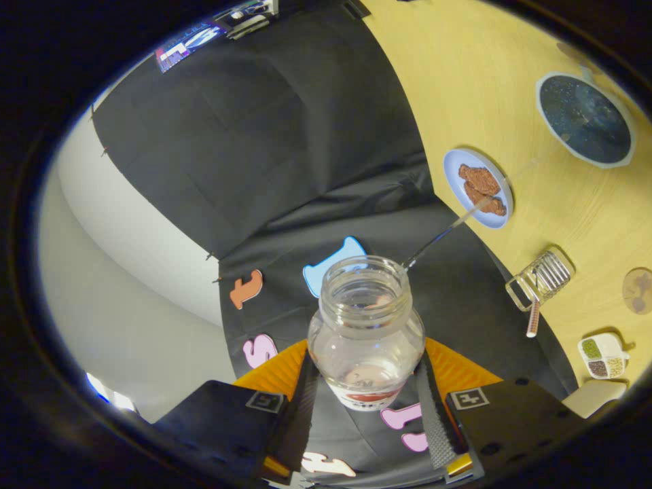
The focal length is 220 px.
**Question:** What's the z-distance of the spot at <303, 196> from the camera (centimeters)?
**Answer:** About 106 centimeters.

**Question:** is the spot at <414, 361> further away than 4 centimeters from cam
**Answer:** Yes.

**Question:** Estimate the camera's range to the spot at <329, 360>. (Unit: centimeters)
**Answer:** It's 10 centimeters away.

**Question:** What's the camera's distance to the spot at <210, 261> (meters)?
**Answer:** Looks like 1.55 meters.

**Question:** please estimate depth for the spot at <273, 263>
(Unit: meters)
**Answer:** The depth is 1.15 meters.

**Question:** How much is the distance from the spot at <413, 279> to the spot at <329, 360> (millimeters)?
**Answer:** Looks like 655 millimeters.

